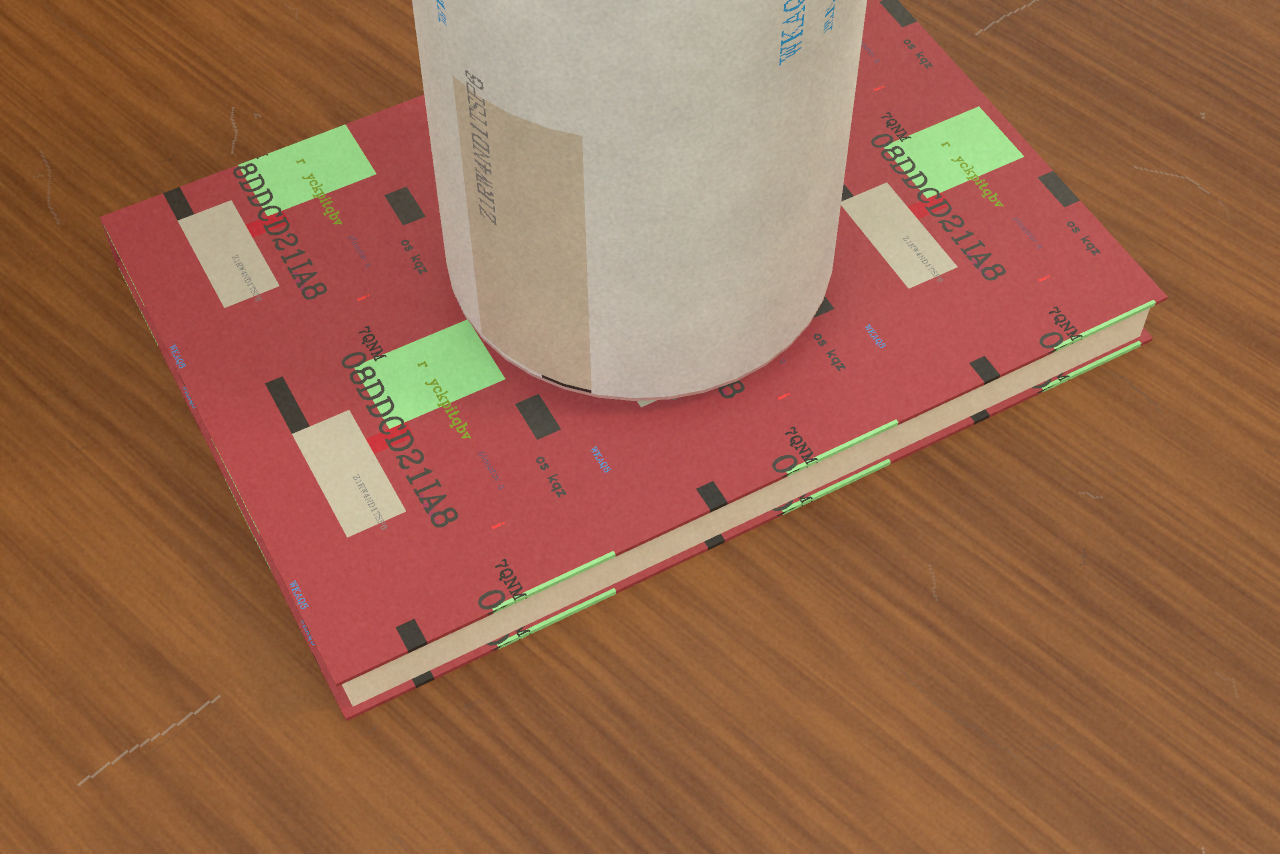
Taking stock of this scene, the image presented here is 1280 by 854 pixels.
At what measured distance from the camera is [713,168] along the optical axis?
29.2 cm

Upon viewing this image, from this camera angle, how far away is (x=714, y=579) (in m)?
0.339

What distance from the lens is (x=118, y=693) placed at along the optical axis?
0.326 m

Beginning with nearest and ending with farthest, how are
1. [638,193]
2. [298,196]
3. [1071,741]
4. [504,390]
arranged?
[638,193] < [1071,741] < [504,390] < [298,196]

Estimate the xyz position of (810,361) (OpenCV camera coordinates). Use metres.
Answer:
(0.032, -0.012, 0.350)

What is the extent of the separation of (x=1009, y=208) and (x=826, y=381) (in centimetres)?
5.7

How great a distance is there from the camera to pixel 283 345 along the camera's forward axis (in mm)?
352

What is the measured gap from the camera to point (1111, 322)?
35.5 cm

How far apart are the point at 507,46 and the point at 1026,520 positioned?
13.6 cm

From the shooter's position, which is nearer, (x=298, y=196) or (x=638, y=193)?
(x=638, y=193)

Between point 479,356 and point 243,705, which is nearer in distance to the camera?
point 243,705

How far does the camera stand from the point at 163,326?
355mm

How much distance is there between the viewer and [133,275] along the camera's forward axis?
0.362m

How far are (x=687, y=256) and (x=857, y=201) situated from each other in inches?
2.97

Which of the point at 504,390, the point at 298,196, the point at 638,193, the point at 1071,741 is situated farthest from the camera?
the point at 298,196

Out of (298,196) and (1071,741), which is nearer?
(1071,741)

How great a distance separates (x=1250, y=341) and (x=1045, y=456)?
0.051m

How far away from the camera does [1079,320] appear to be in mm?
355

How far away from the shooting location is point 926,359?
35.0 centimetres

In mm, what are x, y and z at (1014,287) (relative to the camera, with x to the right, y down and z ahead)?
(72, -27, 360)

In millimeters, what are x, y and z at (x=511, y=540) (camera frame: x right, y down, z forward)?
(-22, 20, 327)

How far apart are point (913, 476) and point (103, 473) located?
15.1cm
